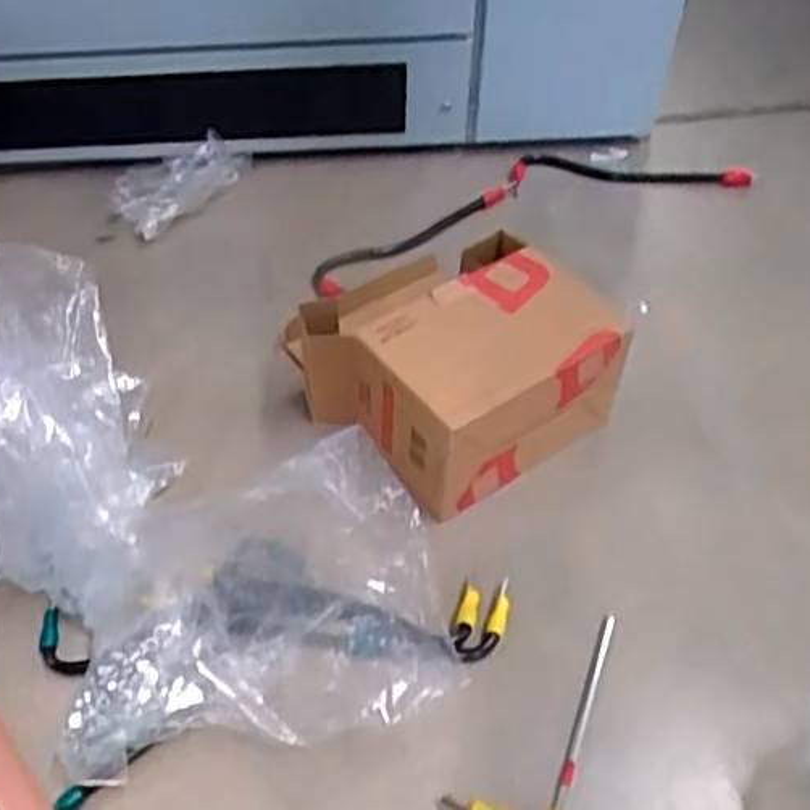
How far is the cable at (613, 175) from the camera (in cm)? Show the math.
Opposite edges: (511, 168), (751, 174)
True size ≈ 25.1 cm
Size in the image = √((751 − 511)² + (174 − 168)²) = 240 px
Focal length ≈ 950 px
Distance = focal length × true size ÷ size in the image = 950 × 25.1 ÷ 240 = 99.4 cm
